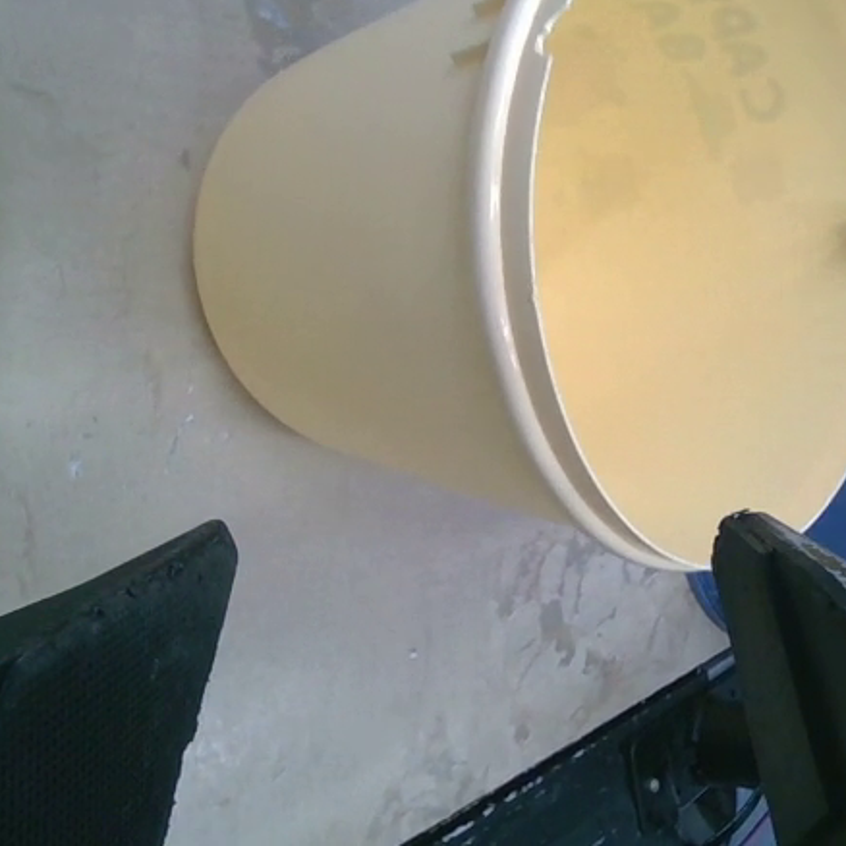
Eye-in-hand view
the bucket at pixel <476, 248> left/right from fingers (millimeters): 7 to the left
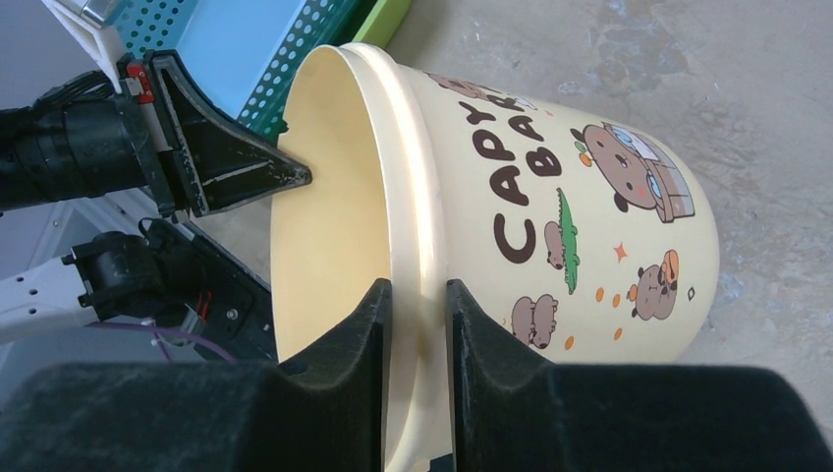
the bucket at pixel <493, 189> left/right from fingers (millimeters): 28 to the right
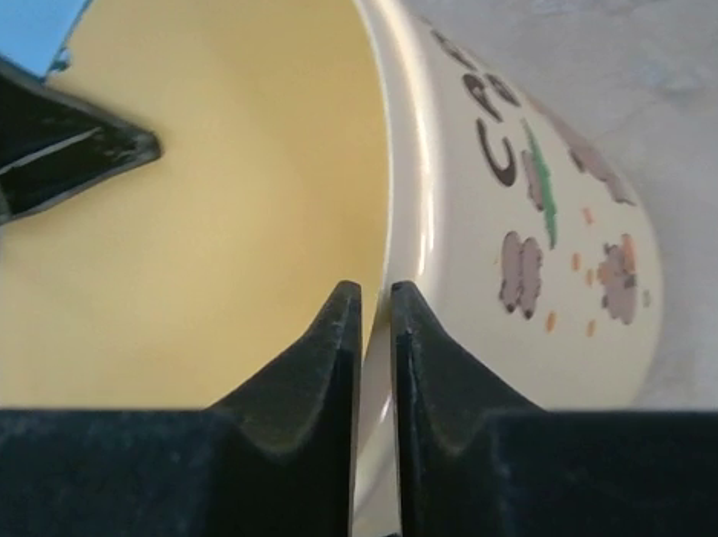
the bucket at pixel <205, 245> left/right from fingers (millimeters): 81 to the left
